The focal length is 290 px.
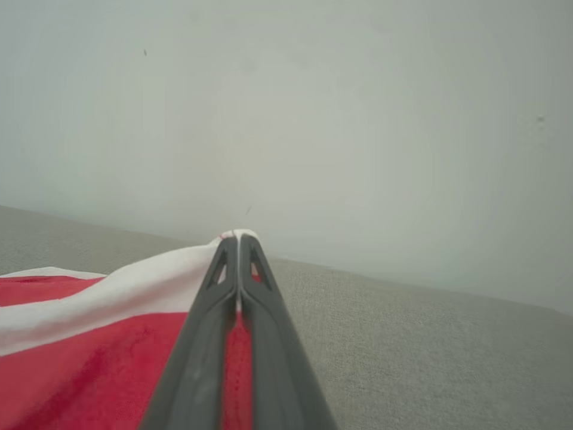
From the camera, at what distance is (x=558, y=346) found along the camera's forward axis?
0.300 m

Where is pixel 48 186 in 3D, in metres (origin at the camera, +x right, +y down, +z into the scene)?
(-0.510, -0.064, 0.570)

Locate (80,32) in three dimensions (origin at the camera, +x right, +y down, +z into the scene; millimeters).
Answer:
(-345, -309, 464)

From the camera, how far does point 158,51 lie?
459mm

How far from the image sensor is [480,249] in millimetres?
492

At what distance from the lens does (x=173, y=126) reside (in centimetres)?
49.3

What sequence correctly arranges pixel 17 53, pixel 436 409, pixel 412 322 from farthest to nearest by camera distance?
pixel 17 53, pixel 412 322, pixel 436 409

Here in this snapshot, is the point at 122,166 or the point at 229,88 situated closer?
the point at 229,88

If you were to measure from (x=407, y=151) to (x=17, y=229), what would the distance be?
56.0 cm

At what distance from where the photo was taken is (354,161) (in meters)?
0.475

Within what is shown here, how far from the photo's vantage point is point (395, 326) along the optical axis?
283 millimetres

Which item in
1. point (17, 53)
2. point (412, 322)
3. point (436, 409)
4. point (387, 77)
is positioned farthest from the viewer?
point (17, 53)

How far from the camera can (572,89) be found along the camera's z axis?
1.344 ft

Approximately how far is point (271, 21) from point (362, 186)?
10.82 inches

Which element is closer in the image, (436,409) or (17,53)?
(436,409)

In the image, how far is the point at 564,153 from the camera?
1.424 feet

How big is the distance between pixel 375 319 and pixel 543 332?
0.613 ft

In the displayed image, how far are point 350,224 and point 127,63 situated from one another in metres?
0.460

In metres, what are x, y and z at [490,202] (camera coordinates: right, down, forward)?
(0.303, -0.018, 0.468)

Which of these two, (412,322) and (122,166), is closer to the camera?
(412,322)

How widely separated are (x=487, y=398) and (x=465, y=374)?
2.2 cm

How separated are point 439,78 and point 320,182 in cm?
20.8

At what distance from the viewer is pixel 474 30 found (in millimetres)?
405
